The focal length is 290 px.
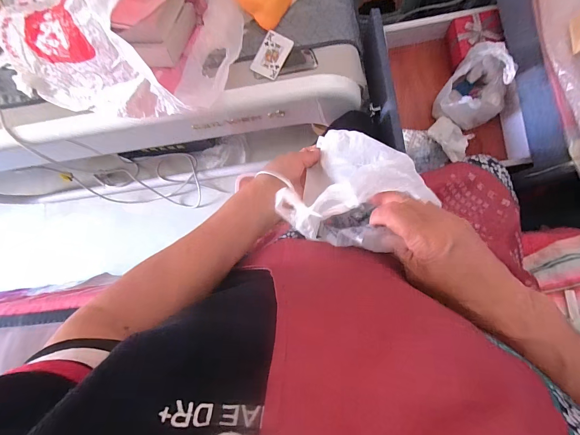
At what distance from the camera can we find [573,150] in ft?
1.550

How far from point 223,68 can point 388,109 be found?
335 millimetres

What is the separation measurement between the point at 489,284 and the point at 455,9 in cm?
75.4

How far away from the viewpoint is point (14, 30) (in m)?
0.465

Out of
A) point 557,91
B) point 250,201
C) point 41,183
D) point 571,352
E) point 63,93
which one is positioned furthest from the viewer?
point 41,183

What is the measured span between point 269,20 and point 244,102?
172 mm

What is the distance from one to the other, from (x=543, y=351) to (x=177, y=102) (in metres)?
0.490

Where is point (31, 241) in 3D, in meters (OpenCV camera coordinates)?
(-1.035, 0.096, 1.179)

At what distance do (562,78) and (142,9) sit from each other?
0.698 m

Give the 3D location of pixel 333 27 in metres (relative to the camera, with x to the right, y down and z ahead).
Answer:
(0.085, -0.372, 0.576)

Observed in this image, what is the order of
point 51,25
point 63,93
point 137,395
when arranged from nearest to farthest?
point 137,395 → point 51,25 → point 63,93

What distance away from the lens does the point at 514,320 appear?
0.211m

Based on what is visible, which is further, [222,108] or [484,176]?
[222,108]

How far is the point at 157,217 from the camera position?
1.036 m

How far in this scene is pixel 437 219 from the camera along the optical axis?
232mm

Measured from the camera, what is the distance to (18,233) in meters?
1.155

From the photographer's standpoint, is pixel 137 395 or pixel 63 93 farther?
pixel 63 93

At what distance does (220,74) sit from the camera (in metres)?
0.549

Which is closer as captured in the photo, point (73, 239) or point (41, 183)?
point (41, 183)

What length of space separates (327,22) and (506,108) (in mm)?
429

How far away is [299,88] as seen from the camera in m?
0.564

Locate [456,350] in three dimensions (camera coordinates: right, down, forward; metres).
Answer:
(0.097, 0.077, 0.171)

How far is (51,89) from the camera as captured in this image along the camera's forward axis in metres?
0.591
